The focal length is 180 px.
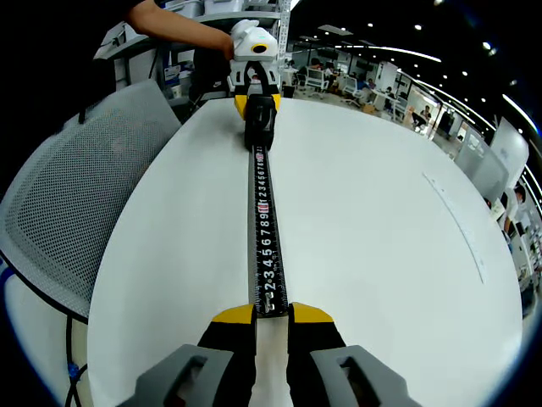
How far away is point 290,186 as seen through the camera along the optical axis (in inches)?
8.60

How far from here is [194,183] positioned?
21.0cm

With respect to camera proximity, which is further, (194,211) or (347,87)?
(347,87)

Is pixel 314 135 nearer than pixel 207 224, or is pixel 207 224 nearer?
pixel 207 224

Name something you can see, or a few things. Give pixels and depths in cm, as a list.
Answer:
- blade [267, 246]: 15.4 cm
- case [261, 115]: 24.0 cm

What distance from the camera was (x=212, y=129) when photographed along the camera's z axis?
31.5cm

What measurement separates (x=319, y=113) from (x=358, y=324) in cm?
49.7

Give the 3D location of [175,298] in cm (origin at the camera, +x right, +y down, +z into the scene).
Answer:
(-8.3, 7.0, 12.3)

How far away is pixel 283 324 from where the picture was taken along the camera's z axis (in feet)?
0.386

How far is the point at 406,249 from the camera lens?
17.5 cm

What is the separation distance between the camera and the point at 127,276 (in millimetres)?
124

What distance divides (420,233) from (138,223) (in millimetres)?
368

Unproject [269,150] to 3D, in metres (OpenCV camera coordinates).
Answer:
(-0.007, -0.103, 0.270)

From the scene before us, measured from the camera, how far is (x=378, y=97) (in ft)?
10.838

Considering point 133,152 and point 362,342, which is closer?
point 362,342

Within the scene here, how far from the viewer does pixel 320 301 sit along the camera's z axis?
5.34 inches

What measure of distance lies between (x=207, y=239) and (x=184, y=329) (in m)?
0.087

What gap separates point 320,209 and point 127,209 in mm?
243
